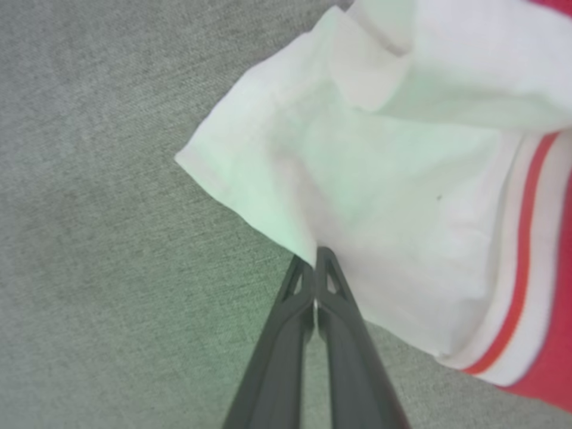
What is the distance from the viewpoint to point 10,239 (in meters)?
0.124

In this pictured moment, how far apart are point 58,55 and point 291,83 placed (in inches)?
3.35

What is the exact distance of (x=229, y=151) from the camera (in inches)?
3.92

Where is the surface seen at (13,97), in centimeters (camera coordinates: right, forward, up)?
(-10.1, 11.2, 4.3)

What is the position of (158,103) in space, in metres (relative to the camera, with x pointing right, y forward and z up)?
(-0.044, 0.104, 0.039)

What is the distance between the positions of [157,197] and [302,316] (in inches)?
2.82

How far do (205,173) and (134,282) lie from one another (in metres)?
0.053

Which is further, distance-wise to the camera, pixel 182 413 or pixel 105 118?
pixel 182 413

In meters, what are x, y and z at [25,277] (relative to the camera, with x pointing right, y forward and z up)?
(-0.106, 0.126, -0.026)

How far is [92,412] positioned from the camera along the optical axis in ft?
0.458

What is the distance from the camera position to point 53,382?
0.138m

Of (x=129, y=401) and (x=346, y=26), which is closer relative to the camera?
(x=346, y=26)

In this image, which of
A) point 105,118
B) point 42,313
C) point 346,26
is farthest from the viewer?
point 42,313

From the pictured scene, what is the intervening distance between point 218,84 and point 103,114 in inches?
1.70

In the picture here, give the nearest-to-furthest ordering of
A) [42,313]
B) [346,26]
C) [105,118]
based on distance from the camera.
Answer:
[346,26] → [105,118] → [42,313]

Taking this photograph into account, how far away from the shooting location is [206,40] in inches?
3.86

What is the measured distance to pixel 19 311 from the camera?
5.16 inches

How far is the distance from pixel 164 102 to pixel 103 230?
0.054 metres

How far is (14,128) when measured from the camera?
0.114 metres

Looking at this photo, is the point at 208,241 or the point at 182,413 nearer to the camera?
the point at 208,241

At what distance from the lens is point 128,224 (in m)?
0.114

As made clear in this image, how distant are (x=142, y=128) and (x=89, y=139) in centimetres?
2.1

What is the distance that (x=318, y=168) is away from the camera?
97mm
